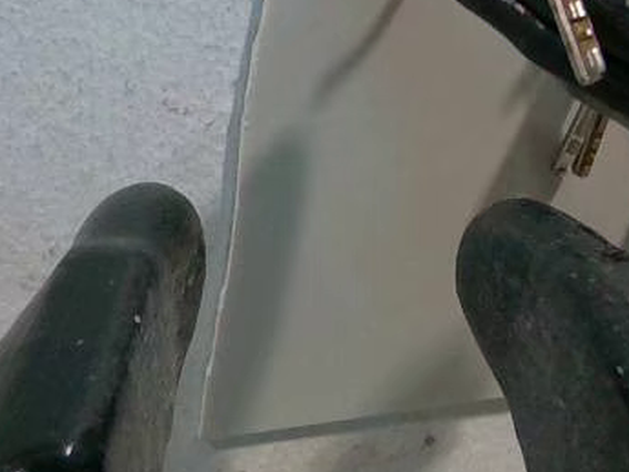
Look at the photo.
(1) Depth comparison between the surface at (x=319, y=35) and the surface at (x=360, y=348): which is farther?
Solution: My answer is the surface at (x=360, y=348).
(2) What distance is there between the surface at (x=347, y=4) and the surface at (x=580, y=379)? Measure in cm.
Solution: About 13.9cm.
(3) From the camera's viewpoint, is the surface at (x=580, y=379) closer in than the surface at (x=0, y=6)?
Solution: Yes
